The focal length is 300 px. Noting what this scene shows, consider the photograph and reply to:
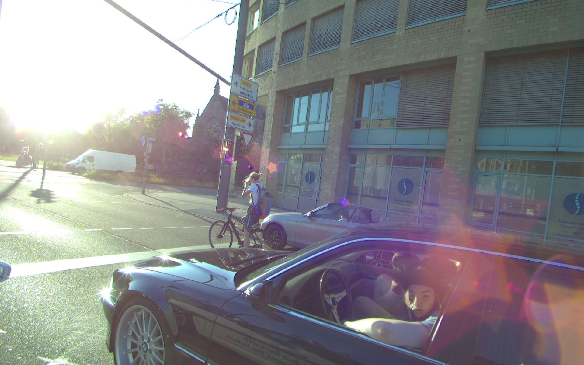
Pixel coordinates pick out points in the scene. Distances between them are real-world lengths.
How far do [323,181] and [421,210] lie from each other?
470 centimetres

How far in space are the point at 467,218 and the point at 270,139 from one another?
37.4ft

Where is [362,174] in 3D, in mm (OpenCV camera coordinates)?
(3279, -738, 14247)

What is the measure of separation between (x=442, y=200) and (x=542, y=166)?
4.10 m

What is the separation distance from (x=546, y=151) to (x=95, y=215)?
47.4 feet

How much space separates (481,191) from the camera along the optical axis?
440 inches

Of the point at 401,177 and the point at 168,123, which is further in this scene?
the point at 168,123

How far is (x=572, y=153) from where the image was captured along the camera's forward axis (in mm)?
9661

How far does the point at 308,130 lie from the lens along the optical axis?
17.2 m

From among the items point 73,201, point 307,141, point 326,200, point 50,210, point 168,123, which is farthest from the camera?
point 168,123

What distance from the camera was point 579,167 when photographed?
10.8 m

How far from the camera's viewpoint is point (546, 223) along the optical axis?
9.98m

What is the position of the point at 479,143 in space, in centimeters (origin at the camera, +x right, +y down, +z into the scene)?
(696, -170, 1122)

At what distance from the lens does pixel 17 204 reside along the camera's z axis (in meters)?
9.07

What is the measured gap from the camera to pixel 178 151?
62250mm

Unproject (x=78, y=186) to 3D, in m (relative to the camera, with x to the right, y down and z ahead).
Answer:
(-13.12, -0.27, 18.38)

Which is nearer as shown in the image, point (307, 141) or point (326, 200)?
point (326, 200)

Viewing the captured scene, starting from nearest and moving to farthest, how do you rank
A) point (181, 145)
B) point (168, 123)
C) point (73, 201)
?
point (73, 201) < point (168, 123) < point (181, 145)

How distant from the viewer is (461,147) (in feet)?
35.8

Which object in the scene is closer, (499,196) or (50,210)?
(50,210)

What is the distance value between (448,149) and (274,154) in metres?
10.2

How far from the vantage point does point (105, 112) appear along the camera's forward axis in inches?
3144

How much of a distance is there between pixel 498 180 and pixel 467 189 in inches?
46.7
